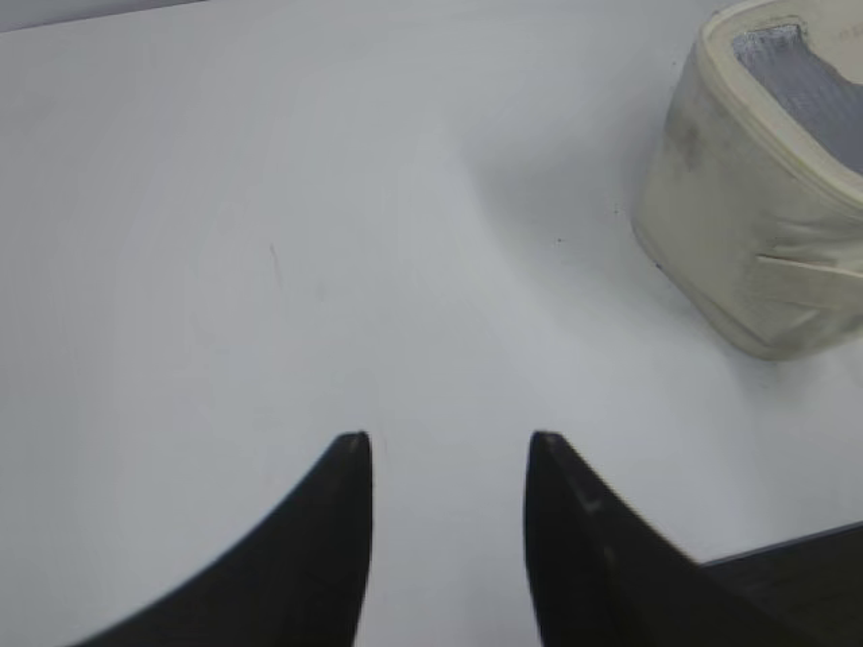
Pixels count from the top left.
Prompt: Depth of the bag at x=755, y=202 from the viewer, in cm? A rough figure will do. Return JSON.
Response: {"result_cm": 32}

Prompt: The bag at x=755, y=202, left or right of the fingertips, and how much, in cm? A rough figure will do. Return JSON. Positive means right.
Response: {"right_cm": 15}

